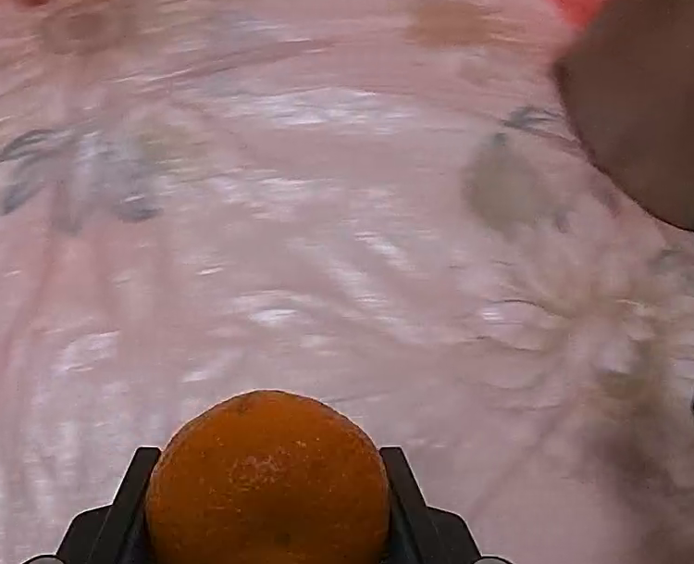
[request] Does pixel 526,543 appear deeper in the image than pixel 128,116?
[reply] nope
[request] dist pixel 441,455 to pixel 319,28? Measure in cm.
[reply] approx. 21.0 cm
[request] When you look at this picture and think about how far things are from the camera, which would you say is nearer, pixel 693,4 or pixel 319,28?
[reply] pixel 693,4
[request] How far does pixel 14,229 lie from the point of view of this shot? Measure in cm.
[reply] approx. 19.7 cm
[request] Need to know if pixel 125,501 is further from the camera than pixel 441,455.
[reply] nope
